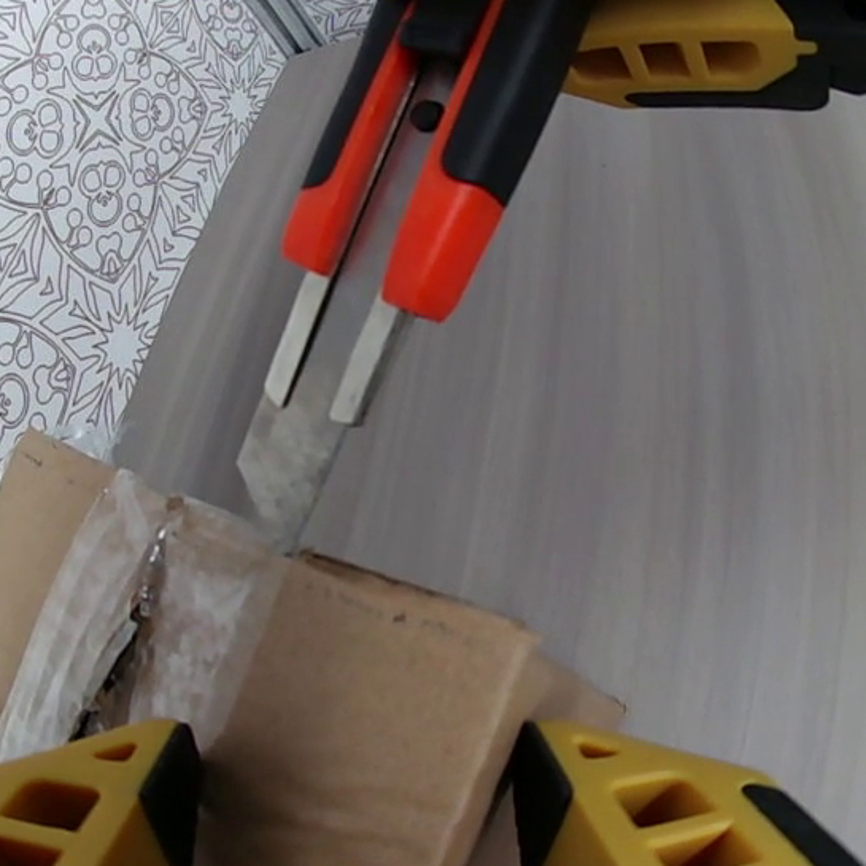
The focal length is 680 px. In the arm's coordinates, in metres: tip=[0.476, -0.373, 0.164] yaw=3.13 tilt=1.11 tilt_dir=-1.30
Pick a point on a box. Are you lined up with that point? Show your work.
Box: pixel (356, 703)
Spot straight below the gripper: (363, 760)
Error right in the picture ≈ 0.006 m
Error up in the picture ≈ 0.006 m
Picture right, in the arm's axes = (cos(yaw), sin(yaw)) = (cos(3.13), sin(3.13)) = (-1.000, 0.012)
Picture up, in the arm's axes = (-sin(yaw), cos(yaw)) = (-0.012, -1.000)
Move = error right · picture right + error up · picture up = 0.006 · (-1.000, 0.012) + 0.006 · (-0.012, -1.000) = (-0.006, -0.006) m
Target = tip + move = (0.476, -0.373) + (-0.006, -0.006) = (0.470, -0.379) m
Length of the move = √((-0.006)² + (-0.006)²) = 0.008 m
Lined up (within 0.02 m)? 0.008 < 0.02, so yes
